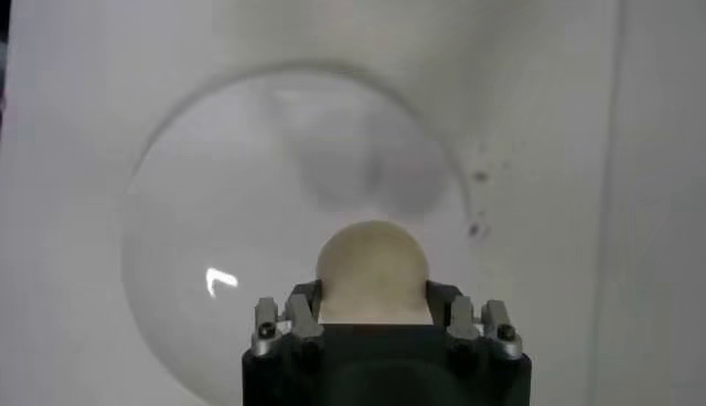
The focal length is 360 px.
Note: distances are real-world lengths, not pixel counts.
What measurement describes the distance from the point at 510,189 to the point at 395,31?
0.19 metres

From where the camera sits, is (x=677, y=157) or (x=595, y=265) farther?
(x=595, y=265)

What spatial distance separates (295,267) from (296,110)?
142 millimetres

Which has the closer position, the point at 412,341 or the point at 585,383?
the point at 412,341

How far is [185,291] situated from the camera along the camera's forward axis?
0.31 metres

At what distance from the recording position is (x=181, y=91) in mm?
323

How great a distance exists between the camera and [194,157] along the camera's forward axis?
310 mm

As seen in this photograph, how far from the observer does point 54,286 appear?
312 millimetres

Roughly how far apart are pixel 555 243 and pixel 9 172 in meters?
0.51

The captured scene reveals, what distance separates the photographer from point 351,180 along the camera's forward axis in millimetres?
339

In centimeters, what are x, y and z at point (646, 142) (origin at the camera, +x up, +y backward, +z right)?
(6.3, -36.3, 29.4)

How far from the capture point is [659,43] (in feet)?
1.18

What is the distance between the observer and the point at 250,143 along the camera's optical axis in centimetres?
32.2

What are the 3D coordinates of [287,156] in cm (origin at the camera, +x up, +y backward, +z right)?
(4.4, -32.8, -6.3)

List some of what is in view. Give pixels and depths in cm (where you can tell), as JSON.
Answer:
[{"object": "baozi", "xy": [372, 268]}, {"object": "plate", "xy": [199, 221], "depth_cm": 32.0}]

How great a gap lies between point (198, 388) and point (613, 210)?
43.8 centimetres

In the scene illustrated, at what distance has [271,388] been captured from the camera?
0.412 ft

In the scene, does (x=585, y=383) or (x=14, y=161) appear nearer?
(x=14, y=161)
